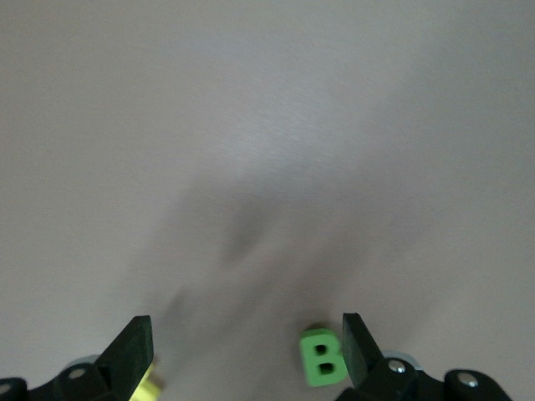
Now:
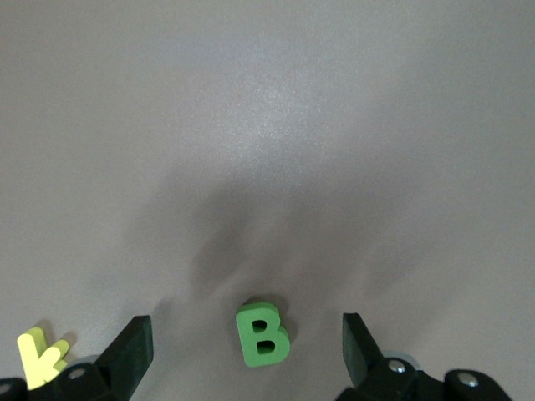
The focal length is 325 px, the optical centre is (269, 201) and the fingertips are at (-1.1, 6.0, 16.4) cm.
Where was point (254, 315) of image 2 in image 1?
[316, 341]
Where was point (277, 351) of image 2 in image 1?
[337, 372]
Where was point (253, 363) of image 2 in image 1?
[315, 383]
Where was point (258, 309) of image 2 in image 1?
[320, 335]
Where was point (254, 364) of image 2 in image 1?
[316, 384]
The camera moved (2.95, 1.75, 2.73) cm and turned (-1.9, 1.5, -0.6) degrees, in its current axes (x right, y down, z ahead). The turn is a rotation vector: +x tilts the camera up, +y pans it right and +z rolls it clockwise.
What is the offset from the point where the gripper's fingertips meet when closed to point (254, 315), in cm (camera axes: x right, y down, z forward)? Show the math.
In image 1: (316, 341)
Lens distortion: small
Without the rotation = (316, 341) rotated by (1.9, -1.5, 0.6) degrees = (305, 328)
Parallax in x = 305 - 254 = 51 px
Pixels from centre = 305 - 269 = 36 px
Depth = (focal length · move right - pixels from centre · move ahead) / parallax = (325 · 2.95 - 36 · 2.73) / 51 = (958.75 - 98.28) / 51 = 860.47 / 51 = 16.9 cm
Right of the camera = (x - centre x) · depth / focal length = (254 - 269) · 16.9 / 325 = -0.8 cm
Down from the camera = (y - centre y) · depth / focal length = (315 - 201) · 16.9 / 325 = 5.9 cm
From the fingertips = (right, down, depth) - fingertips = (-0.8, 5.9, 16.9) - (-1.1, 6.0, 16.4) = (0.3, -0.1, 0.5) cm
Is that point where the fingertips would close? maybe
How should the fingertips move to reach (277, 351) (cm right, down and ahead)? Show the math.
In image 1: (337, 372)
Lens distortion: small
Without the rotation = (337, 372) rotated by (1.9, -1.5, 0.6) degrees = (325, 358)
Parallax in x = 325 - 277 = 48 px
Pixels from centre = 325 - 269 = 56 px
Depth = (focal length · move right - pixels from centre · move ahead) / parallax = (325 · 2.95 - 56 · 2.73) / 48 = (958.75 - 152.88) / 48 = 805.87 / 48 = 16.8 cm
Right of the camera = (x - centre x) · depth / focal length = (277 - 269) · 16.8 / 325 = 0.4 cm
Down from the camera = (y - centre y) · depth / focal length = (351 - 201) · 16.8 / 325 = 7.8 cm
From the fingertips = (right, down, depth) - fingertips = (0.4, 7.8, 16.8) - (-1.1, 6.0, 16.4) = (1.5, 1.8, 0.4) cm
Is that point where the fingertips would close? no
